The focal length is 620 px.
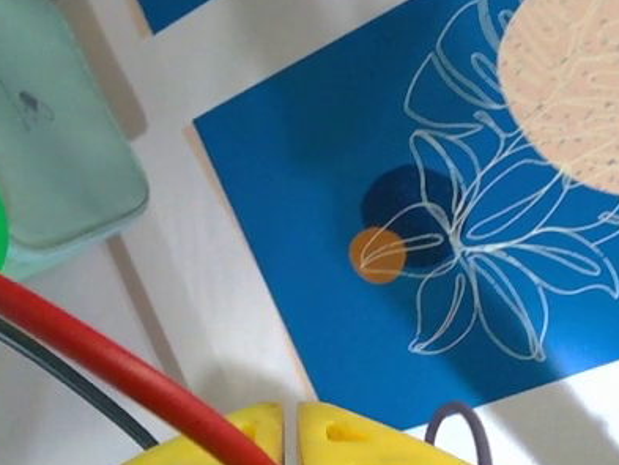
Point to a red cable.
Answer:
(14, 301)

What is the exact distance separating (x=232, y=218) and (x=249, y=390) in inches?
8.08

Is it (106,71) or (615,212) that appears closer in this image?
(615,212)

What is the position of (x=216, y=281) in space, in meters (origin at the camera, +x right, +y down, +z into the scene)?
(-0.110, 0.057, 0.732)

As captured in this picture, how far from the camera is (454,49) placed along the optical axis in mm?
627

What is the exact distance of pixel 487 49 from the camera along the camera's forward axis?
0.62m

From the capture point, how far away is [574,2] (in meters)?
0.59

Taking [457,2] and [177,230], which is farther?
[177,230]

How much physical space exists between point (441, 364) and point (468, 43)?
1.103 feet

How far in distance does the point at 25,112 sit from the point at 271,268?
0.32 metres

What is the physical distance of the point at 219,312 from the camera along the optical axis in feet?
2.42

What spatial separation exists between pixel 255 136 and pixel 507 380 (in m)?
0.38

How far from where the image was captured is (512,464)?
67.0cm

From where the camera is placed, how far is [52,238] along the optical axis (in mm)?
474

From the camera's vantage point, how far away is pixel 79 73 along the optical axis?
0.60 metres

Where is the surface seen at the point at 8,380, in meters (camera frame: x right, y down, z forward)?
(-0.245, 0.121, 0.498)

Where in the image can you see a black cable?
[14,341]

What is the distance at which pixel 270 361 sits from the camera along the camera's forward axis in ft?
2.39

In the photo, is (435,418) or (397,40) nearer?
(397,40)
